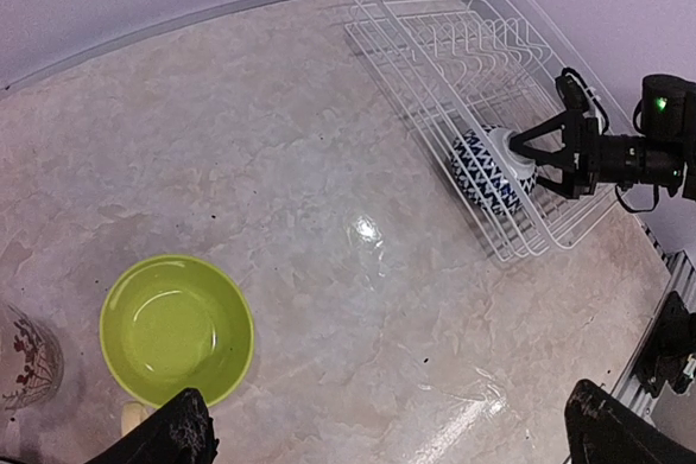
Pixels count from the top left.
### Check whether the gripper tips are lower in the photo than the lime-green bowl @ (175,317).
Yes.

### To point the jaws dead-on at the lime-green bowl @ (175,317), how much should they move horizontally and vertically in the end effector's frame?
Left 16.2 centimetres and down 12.2 centimetres.

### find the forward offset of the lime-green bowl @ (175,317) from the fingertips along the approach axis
16.4 centimetres.

